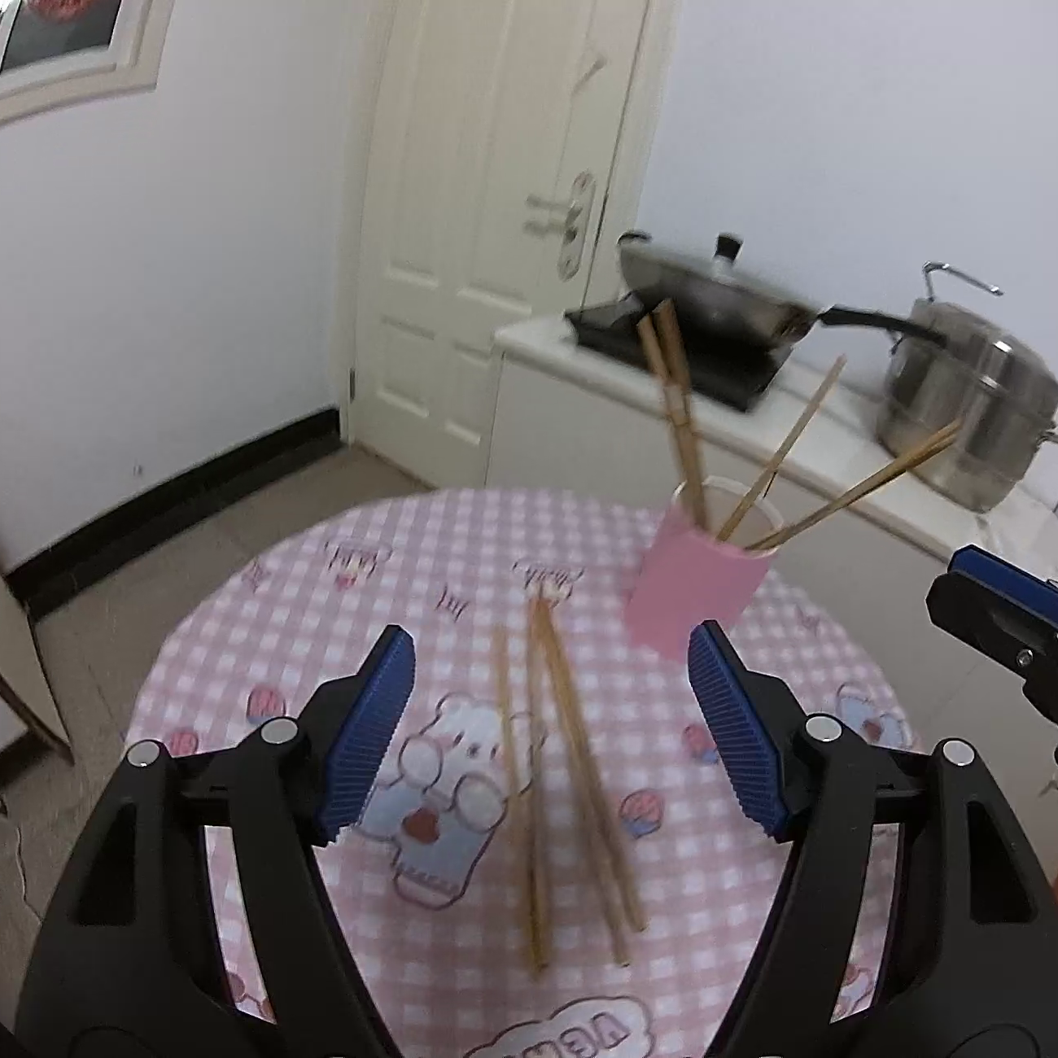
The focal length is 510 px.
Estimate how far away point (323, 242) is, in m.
1.336
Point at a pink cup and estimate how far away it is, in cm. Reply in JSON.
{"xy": [694, 578], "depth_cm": 30.2}
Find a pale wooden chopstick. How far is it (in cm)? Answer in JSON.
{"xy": [558, 666], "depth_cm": 32.3}
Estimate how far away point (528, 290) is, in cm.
113.8
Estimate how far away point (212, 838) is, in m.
0.175
